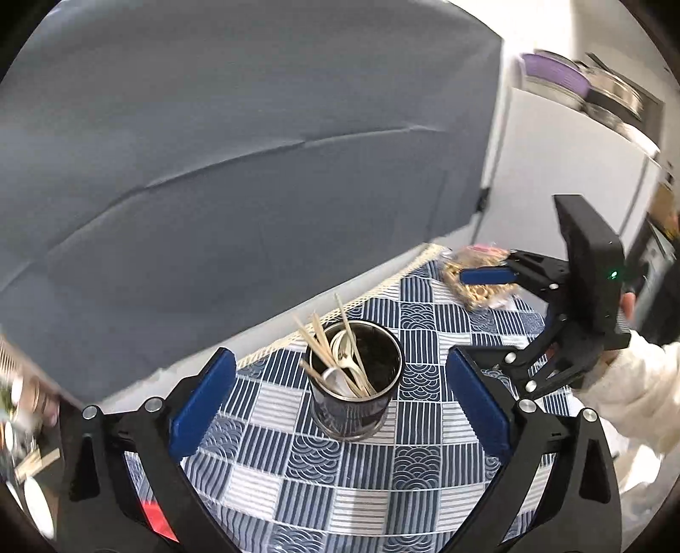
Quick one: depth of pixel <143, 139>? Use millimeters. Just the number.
196

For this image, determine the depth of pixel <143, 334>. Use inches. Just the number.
12.8

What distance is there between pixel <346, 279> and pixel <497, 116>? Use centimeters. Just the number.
65.5

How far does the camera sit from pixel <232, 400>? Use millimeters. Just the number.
369

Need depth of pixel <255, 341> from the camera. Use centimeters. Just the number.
45.9

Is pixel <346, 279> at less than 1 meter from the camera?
yes

